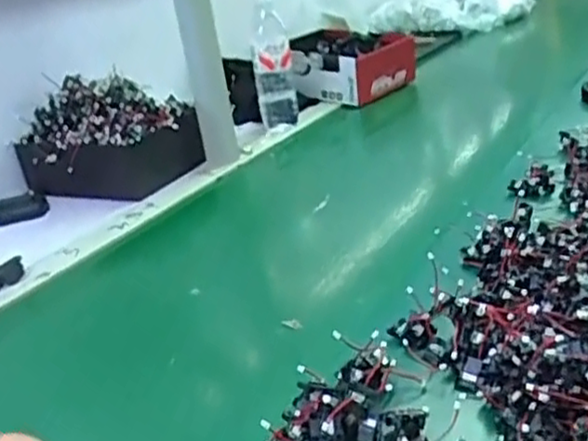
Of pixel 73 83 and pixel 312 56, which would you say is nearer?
pixel 73 83

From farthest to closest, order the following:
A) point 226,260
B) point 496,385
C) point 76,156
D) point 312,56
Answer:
point 312,56 → point 226,260 → point 76,156 → point 496,385

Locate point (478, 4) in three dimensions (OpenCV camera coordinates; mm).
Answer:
(560, -656, 2144)

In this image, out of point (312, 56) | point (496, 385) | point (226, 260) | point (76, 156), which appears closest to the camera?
point (496, 385)

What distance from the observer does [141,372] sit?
1094 millimetres

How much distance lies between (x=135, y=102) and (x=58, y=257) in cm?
29.6

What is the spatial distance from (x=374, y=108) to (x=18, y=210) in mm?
708

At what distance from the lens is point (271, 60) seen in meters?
1.224

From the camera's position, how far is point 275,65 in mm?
1228

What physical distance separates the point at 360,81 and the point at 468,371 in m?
0.916

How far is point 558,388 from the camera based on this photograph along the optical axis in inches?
18.20

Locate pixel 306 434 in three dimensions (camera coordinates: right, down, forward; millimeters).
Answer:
(9, 147, 491)

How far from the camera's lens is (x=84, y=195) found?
3.555ft

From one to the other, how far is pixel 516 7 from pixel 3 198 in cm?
164.2

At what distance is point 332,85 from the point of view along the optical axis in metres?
1.377

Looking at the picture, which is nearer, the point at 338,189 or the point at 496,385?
the point at 496,385

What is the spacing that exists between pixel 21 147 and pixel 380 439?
837mm

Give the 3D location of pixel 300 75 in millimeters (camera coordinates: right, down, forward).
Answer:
(14, -286, 1414)

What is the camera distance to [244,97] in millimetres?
1429

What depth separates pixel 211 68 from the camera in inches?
43.01

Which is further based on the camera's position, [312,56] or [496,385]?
[312,56]

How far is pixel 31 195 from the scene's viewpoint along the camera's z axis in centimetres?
108.3

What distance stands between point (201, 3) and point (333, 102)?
0.421 m
